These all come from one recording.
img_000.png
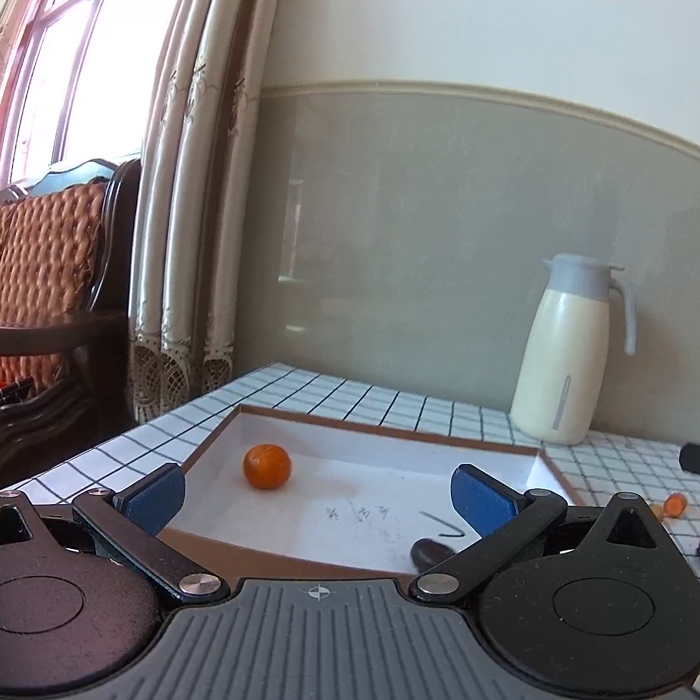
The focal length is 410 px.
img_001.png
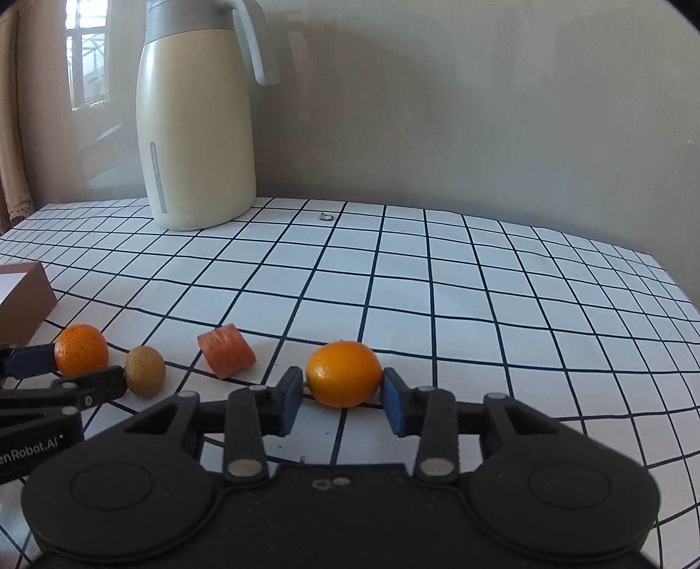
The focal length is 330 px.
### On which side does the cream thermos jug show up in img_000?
Right.

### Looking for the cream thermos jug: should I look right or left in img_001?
Left.

